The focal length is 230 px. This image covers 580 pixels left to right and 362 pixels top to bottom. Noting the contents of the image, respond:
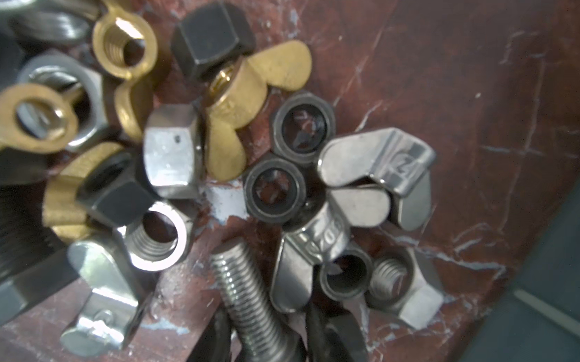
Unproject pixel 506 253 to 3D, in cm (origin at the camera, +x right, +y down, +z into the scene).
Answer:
(9.4, 3.0, 11.3)

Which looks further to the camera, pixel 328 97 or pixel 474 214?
pixel 474 214

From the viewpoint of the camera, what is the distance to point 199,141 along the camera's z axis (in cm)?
6.4

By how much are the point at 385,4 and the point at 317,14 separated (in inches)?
0.94

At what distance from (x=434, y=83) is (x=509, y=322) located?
3.93 inches

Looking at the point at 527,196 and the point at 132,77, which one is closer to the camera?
the point at 132,77

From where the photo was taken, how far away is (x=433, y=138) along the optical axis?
9.6cm

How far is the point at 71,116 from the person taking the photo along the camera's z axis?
5.5 cm

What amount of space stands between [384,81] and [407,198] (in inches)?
1.58

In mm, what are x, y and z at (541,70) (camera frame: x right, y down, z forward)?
(95, -39, 98)

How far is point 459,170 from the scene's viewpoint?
0.10m

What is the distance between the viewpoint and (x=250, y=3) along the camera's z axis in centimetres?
7.5

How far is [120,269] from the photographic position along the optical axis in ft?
0.23

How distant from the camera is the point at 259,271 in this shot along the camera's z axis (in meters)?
0.09

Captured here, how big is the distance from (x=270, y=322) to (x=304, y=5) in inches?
4.00

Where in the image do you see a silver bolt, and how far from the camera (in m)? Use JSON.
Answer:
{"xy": [255, 304], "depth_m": 0.080}

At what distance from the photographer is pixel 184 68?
6.2 centimetres

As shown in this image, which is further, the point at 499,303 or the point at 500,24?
the point at 499,303
